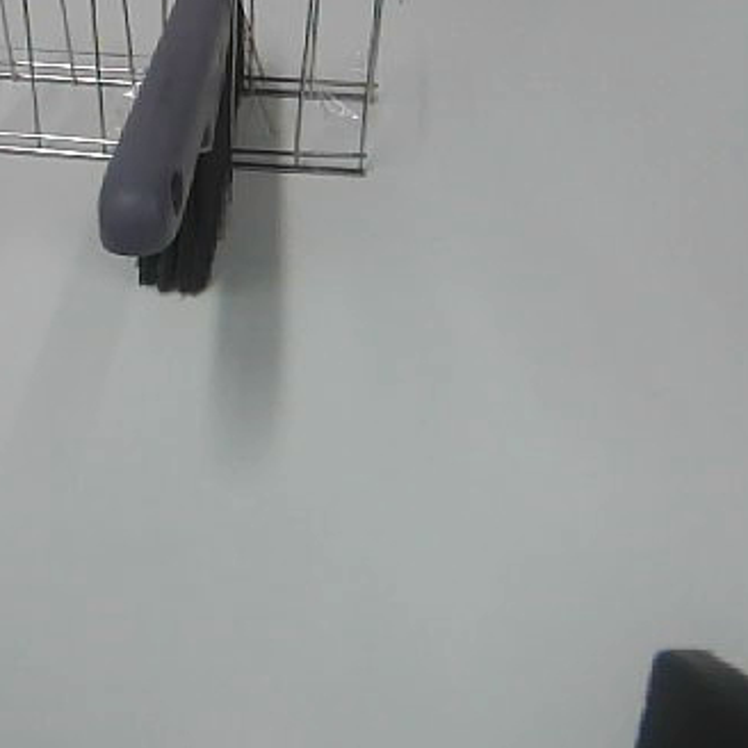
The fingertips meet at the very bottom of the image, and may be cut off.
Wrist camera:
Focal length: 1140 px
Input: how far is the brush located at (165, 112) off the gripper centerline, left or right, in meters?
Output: 0.02 m left.
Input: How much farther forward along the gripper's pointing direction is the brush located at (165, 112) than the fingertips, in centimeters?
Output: 36 cm.
